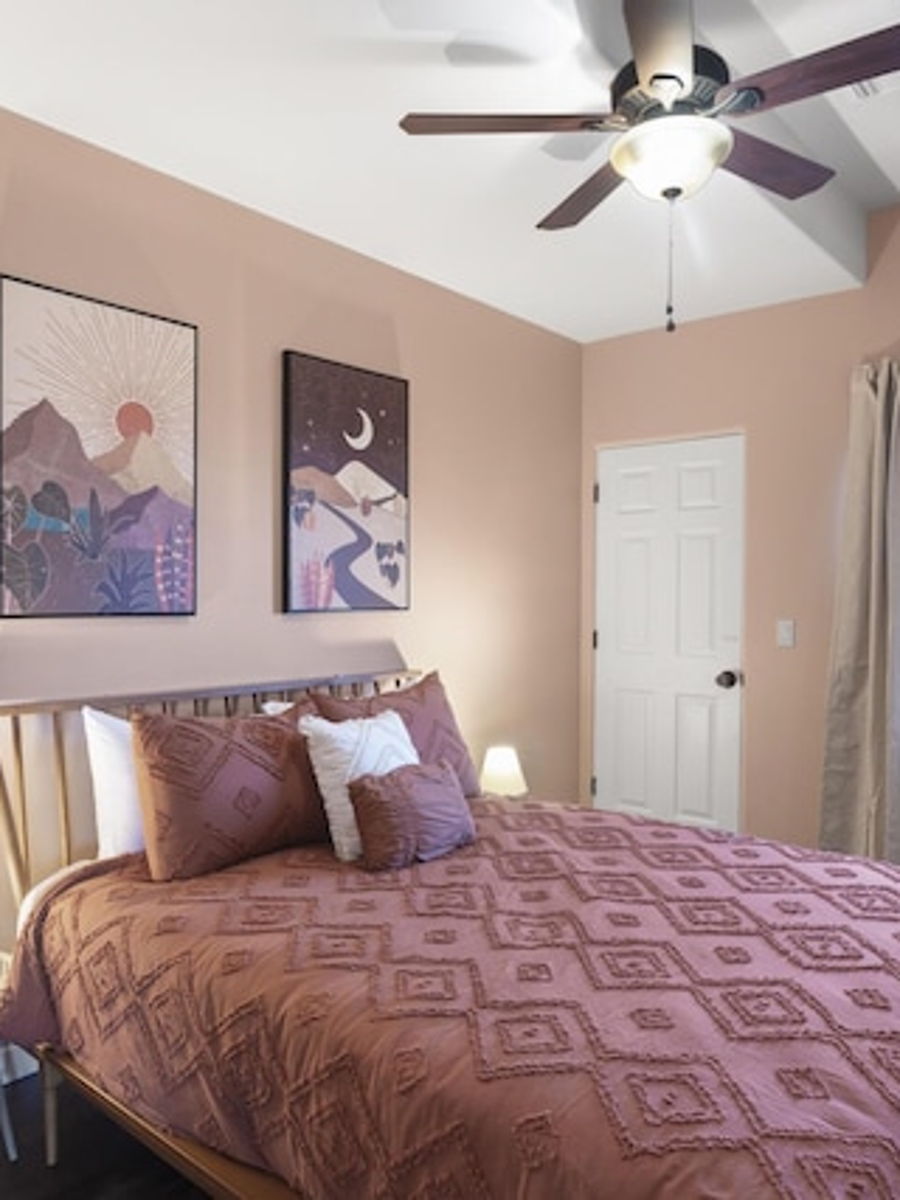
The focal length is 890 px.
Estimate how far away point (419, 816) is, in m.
2.35
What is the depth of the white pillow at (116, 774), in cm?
236.9
